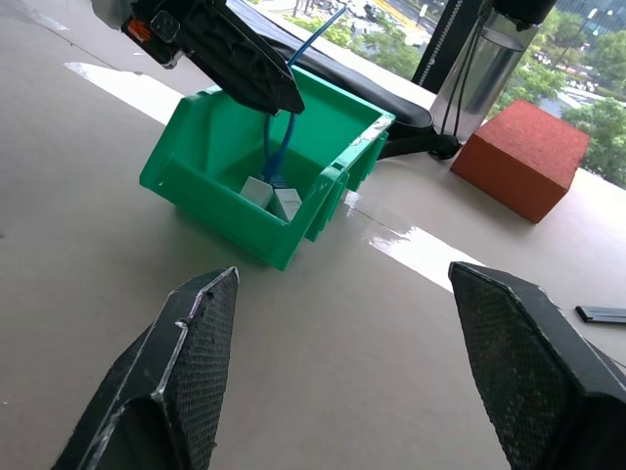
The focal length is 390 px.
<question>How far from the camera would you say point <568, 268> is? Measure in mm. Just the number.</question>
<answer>388</answer>
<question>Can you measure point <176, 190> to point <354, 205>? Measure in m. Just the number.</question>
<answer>0.17</answer>
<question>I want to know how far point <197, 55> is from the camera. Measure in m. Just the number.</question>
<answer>0.22</answer>
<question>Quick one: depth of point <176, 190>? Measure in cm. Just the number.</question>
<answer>26</answer>
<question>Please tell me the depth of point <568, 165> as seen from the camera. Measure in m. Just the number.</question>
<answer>0.46</answer>
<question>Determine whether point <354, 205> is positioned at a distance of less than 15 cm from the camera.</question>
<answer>No</answer>
